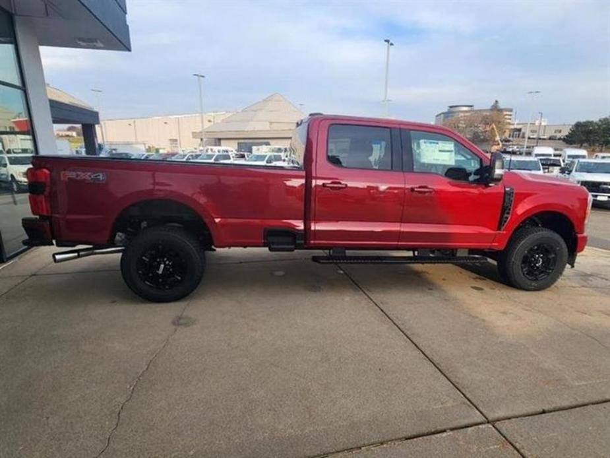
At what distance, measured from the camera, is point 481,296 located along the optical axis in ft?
15.3

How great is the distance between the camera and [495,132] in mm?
5617

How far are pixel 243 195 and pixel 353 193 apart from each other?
121cm

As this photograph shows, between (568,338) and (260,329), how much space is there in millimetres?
2973

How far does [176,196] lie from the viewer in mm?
3902

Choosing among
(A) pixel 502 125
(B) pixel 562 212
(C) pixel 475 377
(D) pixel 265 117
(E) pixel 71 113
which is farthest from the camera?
(D) pixel 265 117

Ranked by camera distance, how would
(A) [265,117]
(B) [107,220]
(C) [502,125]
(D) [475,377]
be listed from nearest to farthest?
1. (D) [475,377]
2. (B) [107,220]
3. (C) [502,125]
4. (A) [265,117]

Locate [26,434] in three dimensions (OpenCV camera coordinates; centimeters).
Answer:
(-167, 123, 226)

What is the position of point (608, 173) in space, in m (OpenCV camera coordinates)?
(11.27, -2.05, 14.00)

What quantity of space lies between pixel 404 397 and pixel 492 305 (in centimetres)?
224

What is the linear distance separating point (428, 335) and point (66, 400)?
3.00 meters

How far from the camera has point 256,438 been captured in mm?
2281

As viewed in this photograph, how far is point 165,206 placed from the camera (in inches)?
158

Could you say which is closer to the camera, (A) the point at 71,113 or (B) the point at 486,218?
(B) the point at 486,218

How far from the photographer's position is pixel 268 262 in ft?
19.3

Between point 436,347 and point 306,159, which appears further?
point 306,159

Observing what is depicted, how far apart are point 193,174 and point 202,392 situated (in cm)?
214

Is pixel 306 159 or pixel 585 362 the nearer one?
pixel 585 362

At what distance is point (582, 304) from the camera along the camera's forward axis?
455cm

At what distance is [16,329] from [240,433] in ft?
8.82

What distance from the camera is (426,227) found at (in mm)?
4430

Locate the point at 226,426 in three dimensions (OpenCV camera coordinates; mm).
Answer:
(-494, 1242, 2369)

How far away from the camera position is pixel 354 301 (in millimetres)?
4395
